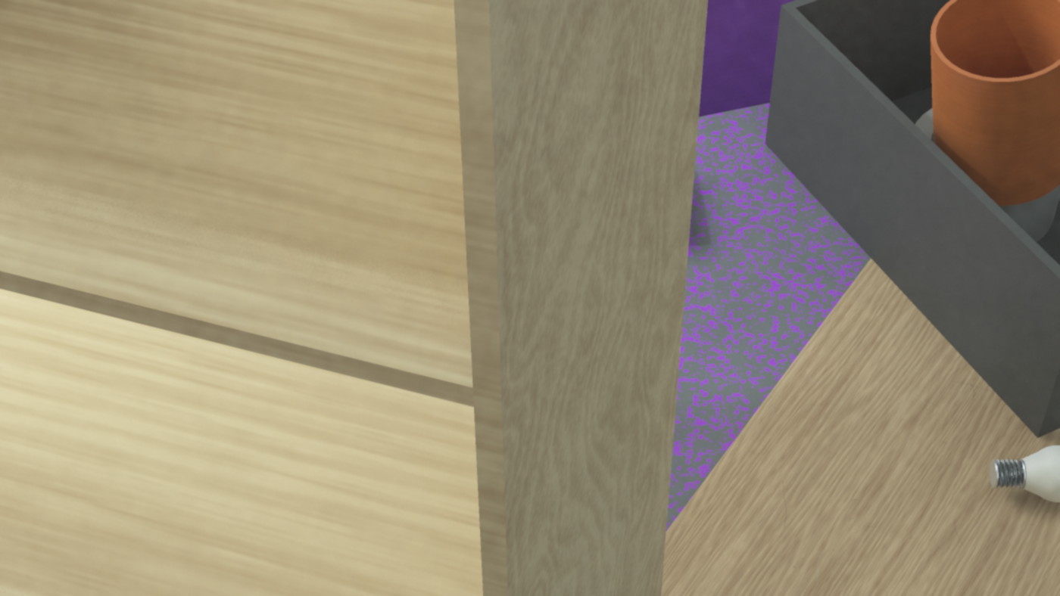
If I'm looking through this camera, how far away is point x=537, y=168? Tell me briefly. Around 45.1 cm.
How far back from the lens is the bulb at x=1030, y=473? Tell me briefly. Roughly 100.8 cm from the viewpoint.
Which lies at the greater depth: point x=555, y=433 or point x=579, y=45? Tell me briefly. The more distant is point x=555, y=433.
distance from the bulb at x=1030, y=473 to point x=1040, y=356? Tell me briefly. About 6.9 cm.
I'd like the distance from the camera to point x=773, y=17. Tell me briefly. The camera is 145.0 cm from point x=773, y=17.
